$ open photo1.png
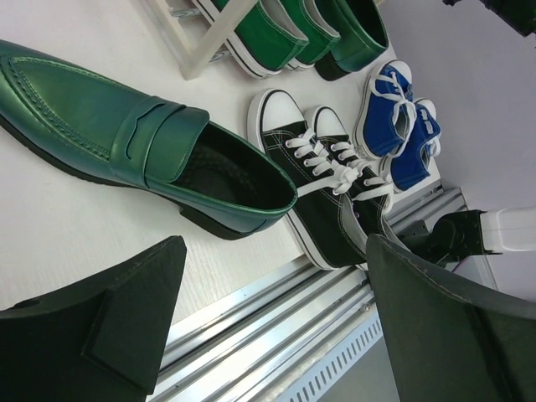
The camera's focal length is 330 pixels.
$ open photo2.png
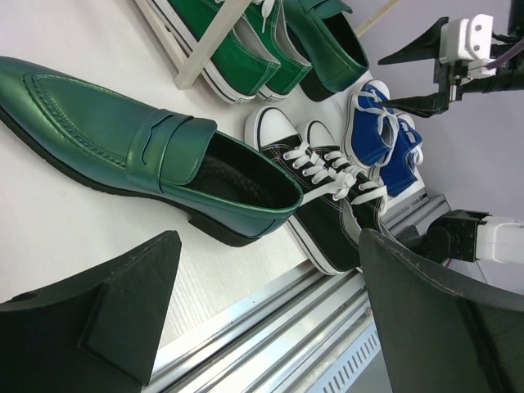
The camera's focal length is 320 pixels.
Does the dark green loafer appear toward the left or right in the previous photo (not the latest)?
left
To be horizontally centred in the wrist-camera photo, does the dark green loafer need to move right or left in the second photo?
right
